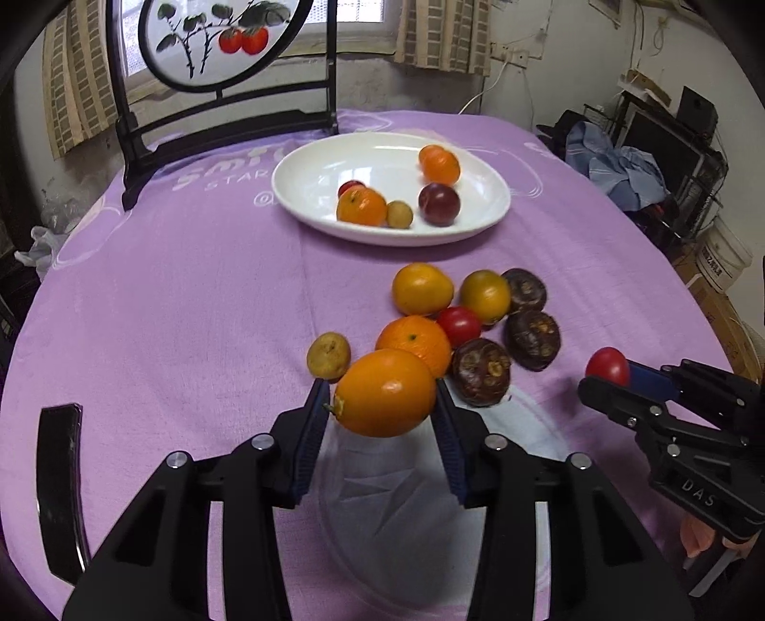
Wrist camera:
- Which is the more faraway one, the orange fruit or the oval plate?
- The oval plate
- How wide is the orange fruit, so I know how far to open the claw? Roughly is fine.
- 4 cm
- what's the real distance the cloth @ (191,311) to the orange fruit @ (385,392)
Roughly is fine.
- 18 cm
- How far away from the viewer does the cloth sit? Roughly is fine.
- 20 cm
